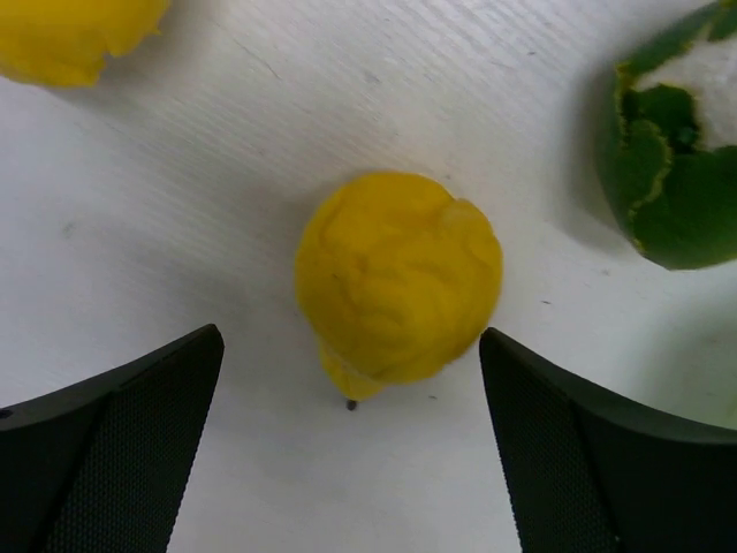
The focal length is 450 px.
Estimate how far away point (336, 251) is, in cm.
12.9
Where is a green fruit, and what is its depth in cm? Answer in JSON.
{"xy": [669, 181], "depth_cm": 12.2}
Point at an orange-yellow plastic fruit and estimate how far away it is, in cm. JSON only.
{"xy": [397, 271], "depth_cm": 12.5}
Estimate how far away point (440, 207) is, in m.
0.135
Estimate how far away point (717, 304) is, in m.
0.177
